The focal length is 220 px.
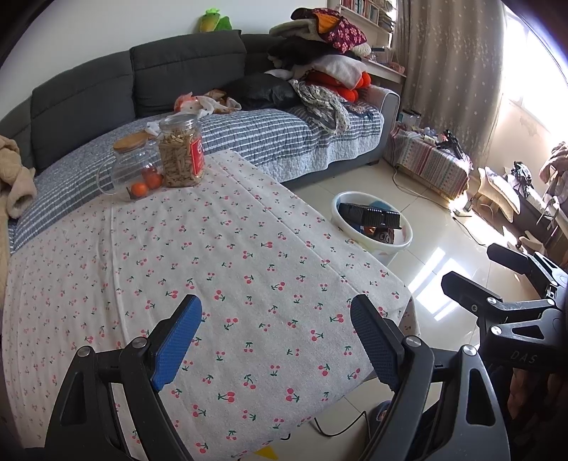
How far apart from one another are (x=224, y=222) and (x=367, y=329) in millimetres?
326

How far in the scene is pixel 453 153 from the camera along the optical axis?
1075mm

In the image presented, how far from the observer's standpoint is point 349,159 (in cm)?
109.8

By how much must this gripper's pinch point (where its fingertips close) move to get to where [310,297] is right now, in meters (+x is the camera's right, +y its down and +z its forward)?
(0.043, 0.042, 0.147)

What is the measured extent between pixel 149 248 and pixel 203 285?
0.423ft

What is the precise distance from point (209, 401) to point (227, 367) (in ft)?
0.15

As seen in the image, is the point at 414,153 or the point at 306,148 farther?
the point at 414,153

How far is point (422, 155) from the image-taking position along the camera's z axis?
1129mm

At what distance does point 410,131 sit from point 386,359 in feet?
5.77

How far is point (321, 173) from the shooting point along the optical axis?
3.391 ft

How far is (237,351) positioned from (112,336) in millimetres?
177

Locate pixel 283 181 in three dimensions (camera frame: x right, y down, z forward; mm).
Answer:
(24, -230, 846)

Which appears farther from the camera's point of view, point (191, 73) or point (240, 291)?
point (191, 73)

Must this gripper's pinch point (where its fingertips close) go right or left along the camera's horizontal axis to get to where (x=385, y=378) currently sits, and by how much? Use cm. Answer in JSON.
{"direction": "right", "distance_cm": 4.1}

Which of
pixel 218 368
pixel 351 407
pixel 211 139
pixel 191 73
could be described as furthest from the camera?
pixel 191 73

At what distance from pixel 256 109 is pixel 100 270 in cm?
77.3

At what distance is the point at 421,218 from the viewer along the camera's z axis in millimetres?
966

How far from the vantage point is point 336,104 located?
0.79 metres

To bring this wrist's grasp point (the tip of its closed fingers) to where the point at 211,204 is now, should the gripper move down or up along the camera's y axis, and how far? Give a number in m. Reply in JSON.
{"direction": "up", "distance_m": 0.102}

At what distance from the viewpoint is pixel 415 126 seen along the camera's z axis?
4.300ft

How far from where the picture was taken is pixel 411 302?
288 mm

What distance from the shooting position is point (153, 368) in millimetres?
58

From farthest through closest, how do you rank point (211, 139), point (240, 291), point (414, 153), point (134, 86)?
1. point (414, 153)
2. point (134, 86)
3. point (211, 139)
4. point (240, 291)

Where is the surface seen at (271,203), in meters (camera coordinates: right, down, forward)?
(-0.012, -0.069, 0.423)

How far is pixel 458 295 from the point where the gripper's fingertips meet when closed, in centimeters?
11.7

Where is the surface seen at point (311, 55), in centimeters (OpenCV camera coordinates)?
(17.0, -92.4, 79.9)

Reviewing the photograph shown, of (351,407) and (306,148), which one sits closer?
(351,407)
